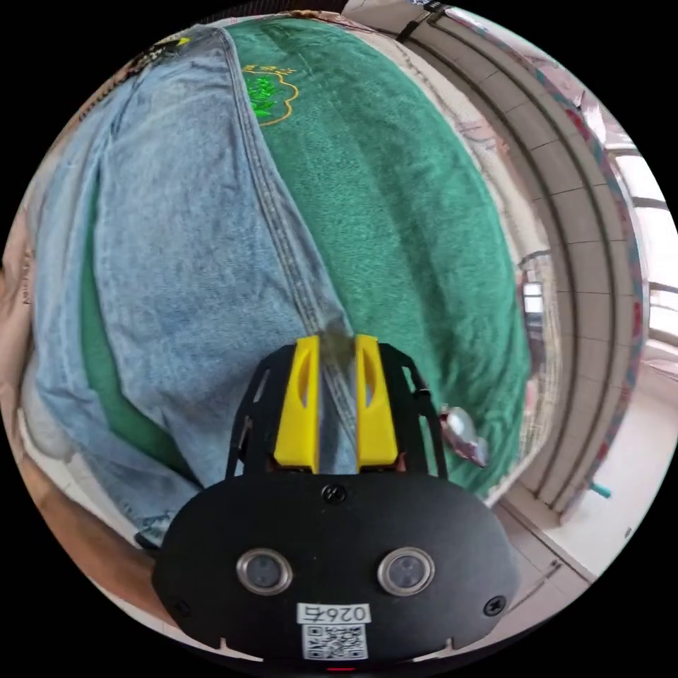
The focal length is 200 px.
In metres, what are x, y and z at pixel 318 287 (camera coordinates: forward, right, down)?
(0.178, -0.021, -0.053)

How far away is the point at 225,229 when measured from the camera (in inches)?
5.88

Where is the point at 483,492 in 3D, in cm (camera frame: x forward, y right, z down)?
(30.8, 33.0, 34.3)

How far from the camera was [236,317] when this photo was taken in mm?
166

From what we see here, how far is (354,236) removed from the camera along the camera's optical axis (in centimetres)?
18.7

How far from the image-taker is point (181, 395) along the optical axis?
0.518ft

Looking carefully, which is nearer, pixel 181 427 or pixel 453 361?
pixel 181 427

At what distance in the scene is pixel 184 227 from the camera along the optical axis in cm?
13.9

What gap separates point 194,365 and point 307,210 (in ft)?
0.612

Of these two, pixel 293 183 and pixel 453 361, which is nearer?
pixel 293 183

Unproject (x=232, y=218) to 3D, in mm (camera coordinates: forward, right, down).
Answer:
(149, -102, -118)

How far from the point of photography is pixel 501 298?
0.761 feet

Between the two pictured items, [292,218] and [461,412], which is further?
[461,412]

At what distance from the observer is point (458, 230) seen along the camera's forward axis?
0.665 ft

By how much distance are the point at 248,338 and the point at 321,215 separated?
14.1 cm

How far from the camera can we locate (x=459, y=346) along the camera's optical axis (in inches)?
9.23

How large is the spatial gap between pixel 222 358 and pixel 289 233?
0.432 feet

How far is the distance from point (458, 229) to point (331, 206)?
0.163 m

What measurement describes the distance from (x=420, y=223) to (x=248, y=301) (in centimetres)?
20.8

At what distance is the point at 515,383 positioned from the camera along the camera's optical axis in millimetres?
262

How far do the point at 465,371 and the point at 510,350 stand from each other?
99mm
